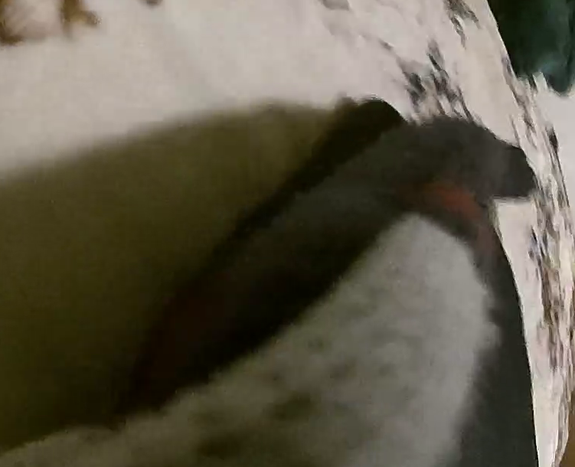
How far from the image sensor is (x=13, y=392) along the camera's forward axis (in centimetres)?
8.8

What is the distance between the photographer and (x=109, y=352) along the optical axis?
10.9cm

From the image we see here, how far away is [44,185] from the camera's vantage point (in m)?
0.103

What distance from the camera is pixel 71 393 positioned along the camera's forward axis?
9.9cm

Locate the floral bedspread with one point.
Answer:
[122, 80]
